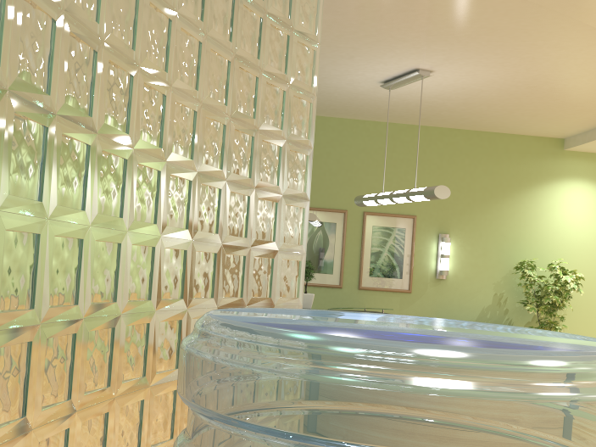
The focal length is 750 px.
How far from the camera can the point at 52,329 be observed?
4.74 ft

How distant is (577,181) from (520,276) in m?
1.63

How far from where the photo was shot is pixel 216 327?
0.45 meters

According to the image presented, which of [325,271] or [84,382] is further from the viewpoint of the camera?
[325,271]

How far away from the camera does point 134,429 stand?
1.89 meters

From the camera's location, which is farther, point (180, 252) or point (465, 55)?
point (465, 55)

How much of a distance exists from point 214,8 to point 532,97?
21.1 feet

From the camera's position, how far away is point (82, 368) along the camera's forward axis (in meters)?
1.59

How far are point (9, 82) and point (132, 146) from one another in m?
0.58

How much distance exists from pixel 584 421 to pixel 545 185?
10238 millimetres

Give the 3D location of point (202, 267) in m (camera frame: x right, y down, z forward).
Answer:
(-0.29, 0.13, 2.25)

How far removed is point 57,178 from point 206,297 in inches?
36.2

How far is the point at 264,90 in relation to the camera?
101 inches

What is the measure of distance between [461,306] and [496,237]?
3.35 ft

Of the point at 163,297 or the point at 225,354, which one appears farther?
the point at 163,297

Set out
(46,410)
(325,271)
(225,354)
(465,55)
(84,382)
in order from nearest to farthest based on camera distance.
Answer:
(225,354), (46,410), (84,382), (465,55), (325,271)

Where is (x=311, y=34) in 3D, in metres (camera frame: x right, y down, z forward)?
(0.05, -0.71, 2.86)

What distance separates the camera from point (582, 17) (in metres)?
5.20

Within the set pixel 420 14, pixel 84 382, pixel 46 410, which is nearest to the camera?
pixel 46 410

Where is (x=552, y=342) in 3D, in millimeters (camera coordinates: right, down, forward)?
(153, 72, 461)

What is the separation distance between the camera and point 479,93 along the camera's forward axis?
317 inches

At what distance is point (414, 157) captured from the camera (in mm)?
9843

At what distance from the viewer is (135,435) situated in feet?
6.21
